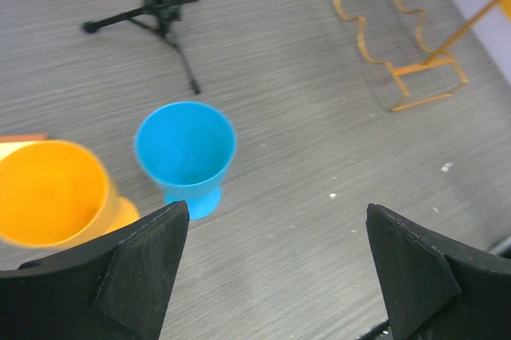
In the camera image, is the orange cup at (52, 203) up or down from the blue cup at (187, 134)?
down

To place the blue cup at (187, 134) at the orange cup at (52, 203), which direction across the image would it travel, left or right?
left

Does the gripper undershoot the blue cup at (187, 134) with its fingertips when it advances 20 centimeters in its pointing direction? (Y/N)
N

